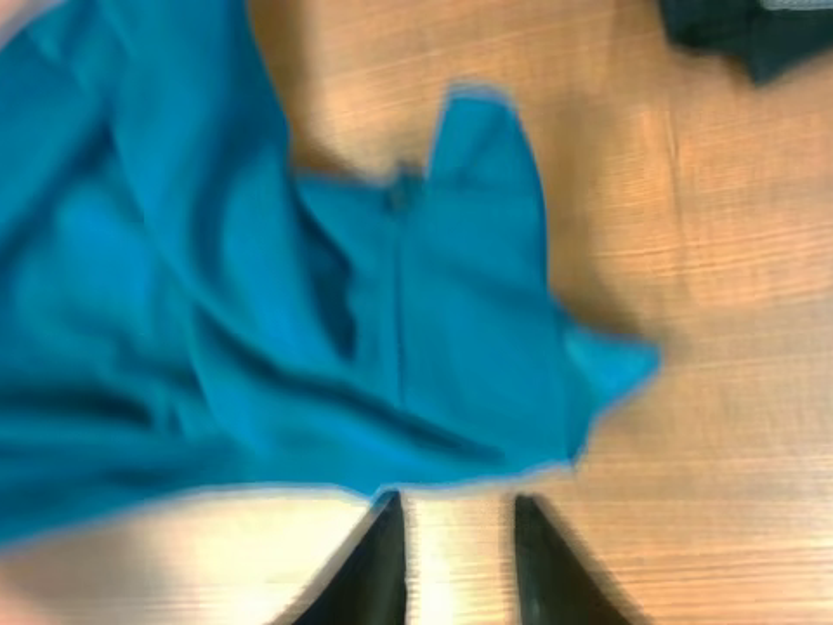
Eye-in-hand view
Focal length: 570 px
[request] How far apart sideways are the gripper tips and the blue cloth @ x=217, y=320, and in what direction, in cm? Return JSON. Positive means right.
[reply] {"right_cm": -14.7}
